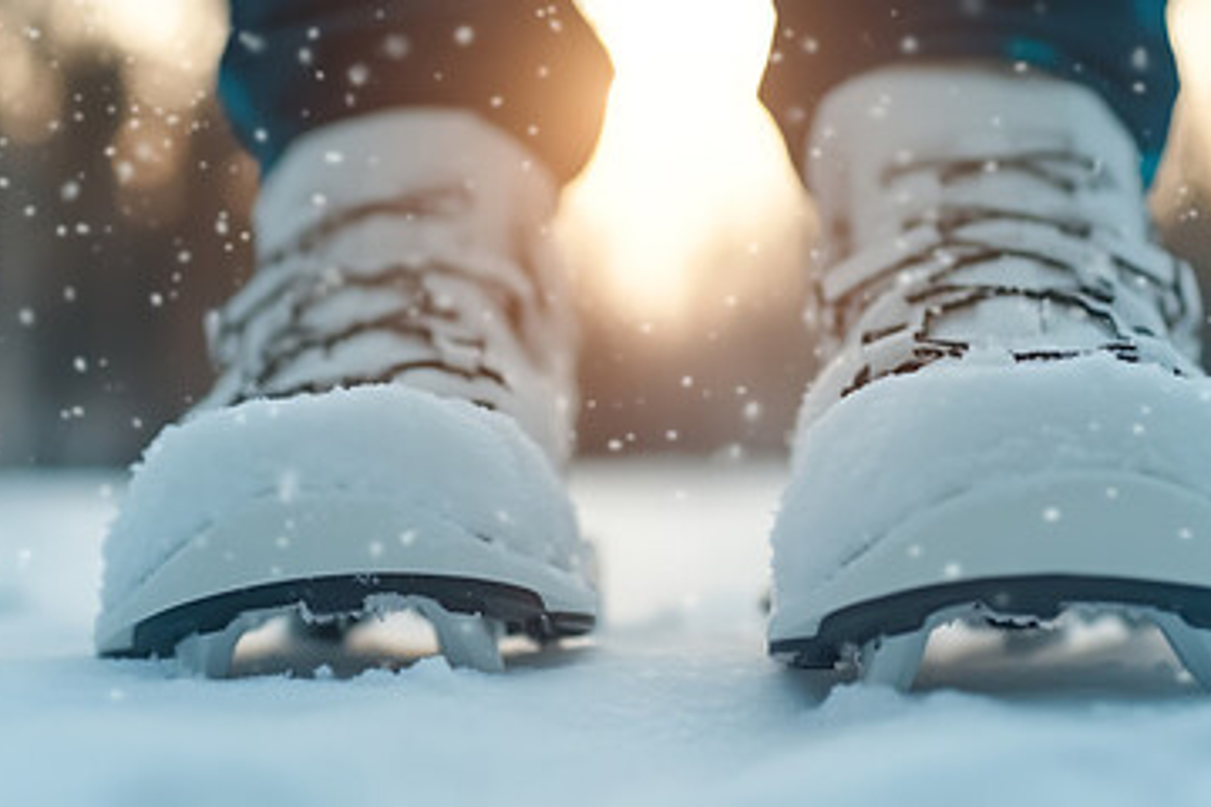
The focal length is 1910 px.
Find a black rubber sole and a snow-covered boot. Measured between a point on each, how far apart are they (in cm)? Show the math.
Black rubber sole: pixel (1054, 603), depth ≈ 37.2 cm
Snow-covered boot: pixel (1020, 398), depth ≈ 39.6 cm
Offset in the image plane ≈ 4.0 cm
Depth offset = 39.6 − 37.2 = 2.4 cm
Total distance = √(offset in the image plane² + depth offset²) = √(4.0² + 2.4²) = 4.7 cm
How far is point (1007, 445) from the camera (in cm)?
38.8
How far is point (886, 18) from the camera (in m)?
0.559
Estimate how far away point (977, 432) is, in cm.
39.2
